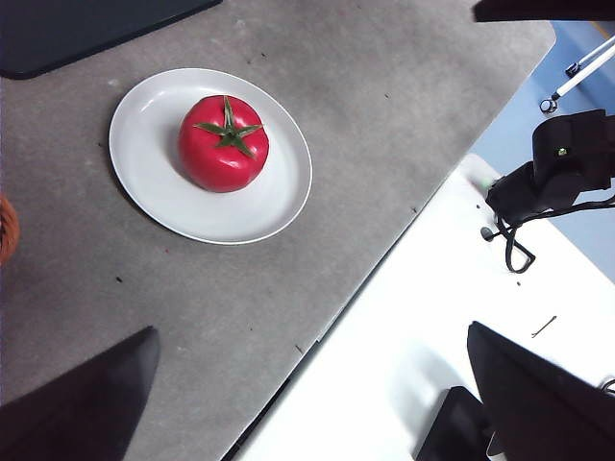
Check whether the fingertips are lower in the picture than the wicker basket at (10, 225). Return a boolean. True.
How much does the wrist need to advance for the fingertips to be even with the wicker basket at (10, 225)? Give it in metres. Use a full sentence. Looking down the gripper's axis, the fingertips are behind the wicker basket at (10, 225) by 0.149 metres.
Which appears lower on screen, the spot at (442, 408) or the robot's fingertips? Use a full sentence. The spot at (442, 408) is lower in the photo.
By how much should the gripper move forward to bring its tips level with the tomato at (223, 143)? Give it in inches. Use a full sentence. The approach depth from the fingertips to the tomato at (223, 143) is about 9.9 inches.
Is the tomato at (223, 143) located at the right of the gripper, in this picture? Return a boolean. False
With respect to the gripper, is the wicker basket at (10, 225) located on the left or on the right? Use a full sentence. To center on the wicker basket at (10, 225), the arm must translate left.
